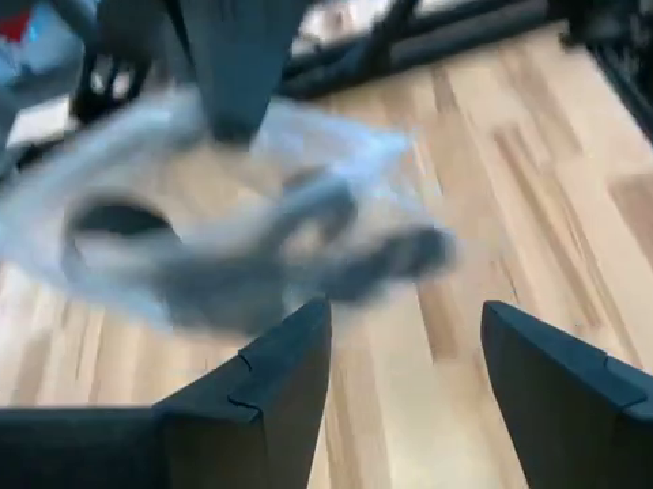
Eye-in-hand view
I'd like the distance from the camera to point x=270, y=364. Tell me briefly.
Roughly 7.2 cm.

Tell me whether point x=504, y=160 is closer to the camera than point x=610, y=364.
No

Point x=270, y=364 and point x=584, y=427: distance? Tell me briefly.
Around 4.9 cm, point to point.

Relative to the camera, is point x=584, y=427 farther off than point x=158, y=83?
No

